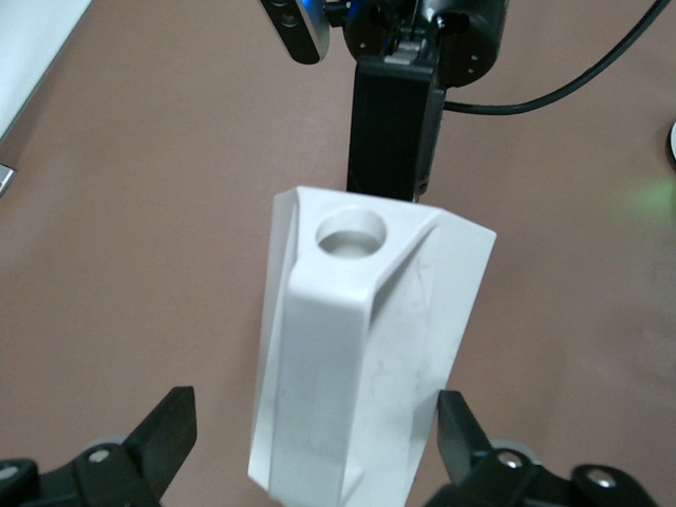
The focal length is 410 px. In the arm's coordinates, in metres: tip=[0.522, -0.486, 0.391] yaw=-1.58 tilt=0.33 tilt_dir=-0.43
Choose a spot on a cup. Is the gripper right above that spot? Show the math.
Cup: at (358, 370)
Where the gripper would land: (315, 412)
Error right in the image ≈ 0.009 m
Error up in the image ≈ 0.019 m
Image right, in the arm's axes = (cos(yaw), sin(yaw)) = (cos(-1.58), sin(-1.58)) = (-0.009, -1.000)
Image up, in the arm's axes = (-sin(yaw), cos(yaw)) = (1.000, -0.009)
Move = error right × image right + error up × image up = 0.009 × (-0.009, -1.000) + 0.019 × (1.000, -0.009) = (0.019, -0.009) m
Goal = tip + move = (0.522, -0.486) + (0.019, -0.009) = (0.541, -0.495) m
Length of the move = √(0.019² + (-0.009)²) = 0.021 m
Lined up (within 0.02 m)? 0.021 ≥ 0.02, so no
